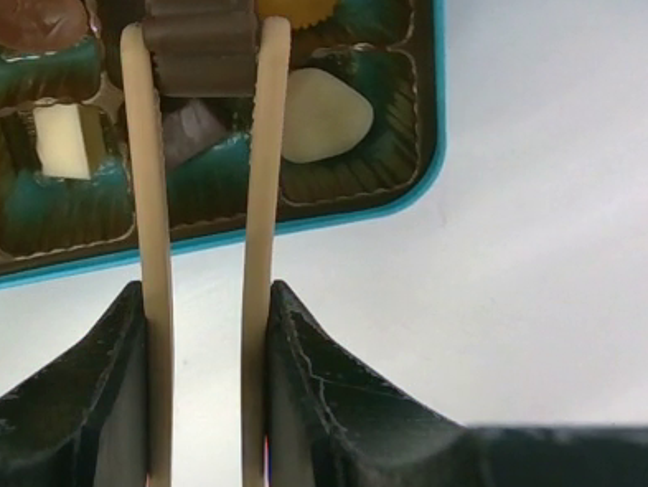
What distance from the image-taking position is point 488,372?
33.3cm

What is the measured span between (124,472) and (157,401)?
0.034m

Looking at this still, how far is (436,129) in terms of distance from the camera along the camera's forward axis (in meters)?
0.211

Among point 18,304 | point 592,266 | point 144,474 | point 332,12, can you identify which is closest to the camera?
point 144,474

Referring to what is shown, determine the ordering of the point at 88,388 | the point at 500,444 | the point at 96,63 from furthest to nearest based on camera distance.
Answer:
the point at 96,63
the point at 88,388
the point at 500,444

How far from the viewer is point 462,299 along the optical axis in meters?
0.311

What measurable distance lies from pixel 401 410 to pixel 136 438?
40 millimetres

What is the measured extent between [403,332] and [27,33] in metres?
0.195

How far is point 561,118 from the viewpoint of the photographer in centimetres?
28.1

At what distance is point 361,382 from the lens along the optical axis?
0.308 feet

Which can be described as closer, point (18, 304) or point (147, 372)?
point (147, 372)

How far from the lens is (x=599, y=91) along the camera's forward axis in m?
0.280

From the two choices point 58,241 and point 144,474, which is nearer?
point 144,474

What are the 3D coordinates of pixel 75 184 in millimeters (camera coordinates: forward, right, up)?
(215, -78, 19)

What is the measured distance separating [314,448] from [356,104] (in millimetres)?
174

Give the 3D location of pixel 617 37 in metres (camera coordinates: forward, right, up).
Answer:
(0.271, 0.104, 0.075)

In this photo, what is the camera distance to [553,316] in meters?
0.326

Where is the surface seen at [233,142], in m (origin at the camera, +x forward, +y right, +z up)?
(0.223, -0.029, 0.032)

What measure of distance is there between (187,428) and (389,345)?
9.5 cm

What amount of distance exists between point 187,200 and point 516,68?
0.434 feet

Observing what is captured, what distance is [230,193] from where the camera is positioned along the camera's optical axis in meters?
0.217

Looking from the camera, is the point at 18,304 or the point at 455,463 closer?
the point at 455,463

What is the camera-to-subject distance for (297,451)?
0.275 feet
